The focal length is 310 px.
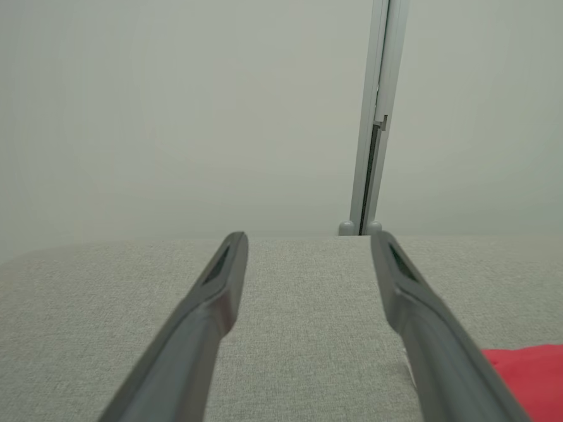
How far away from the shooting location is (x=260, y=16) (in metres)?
0.596

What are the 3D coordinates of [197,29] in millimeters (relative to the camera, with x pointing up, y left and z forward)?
(345, 159, 605)

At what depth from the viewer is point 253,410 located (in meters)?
0.202

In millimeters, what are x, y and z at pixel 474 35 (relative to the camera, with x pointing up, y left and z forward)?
(367, -399, 597)

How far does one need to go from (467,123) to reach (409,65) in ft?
0.636

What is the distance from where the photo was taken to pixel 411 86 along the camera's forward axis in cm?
64.0

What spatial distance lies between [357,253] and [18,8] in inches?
29.12

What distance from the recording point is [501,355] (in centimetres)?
20.8

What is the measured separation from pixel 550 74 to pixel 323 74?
1.689ft

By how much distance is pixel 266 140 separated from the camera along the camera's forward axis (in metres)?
0.687

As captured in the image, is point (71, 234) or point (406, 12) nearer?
point (406, 12)

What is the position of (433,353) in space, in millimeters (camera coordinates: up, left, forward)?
(-31, -32, 62)

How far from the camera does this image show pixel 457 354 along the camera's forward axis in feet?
0.192

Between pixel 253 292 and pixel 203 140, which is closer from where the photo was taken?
pixel 253 292

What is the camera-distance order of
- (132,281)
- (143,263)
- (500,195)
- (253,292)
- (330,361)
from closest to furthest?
(330,361)
(253,292)
(132,281)
(143,263)
(500,195)

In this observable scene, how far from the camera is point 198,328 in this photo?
7.0cm

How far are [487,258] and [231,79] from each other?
56.1 centimetres

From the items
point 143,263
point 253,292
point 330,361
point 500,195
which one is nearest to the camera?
point 330,361

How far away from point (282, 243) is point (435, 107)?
0.493 m

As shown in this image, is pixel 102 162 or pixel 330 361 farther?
pixel 102 162

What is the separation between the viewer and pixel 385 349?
0.240m

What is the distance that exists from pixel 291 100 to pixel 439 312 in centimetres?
64.1

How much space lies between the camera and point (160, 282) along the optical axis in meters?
0.340
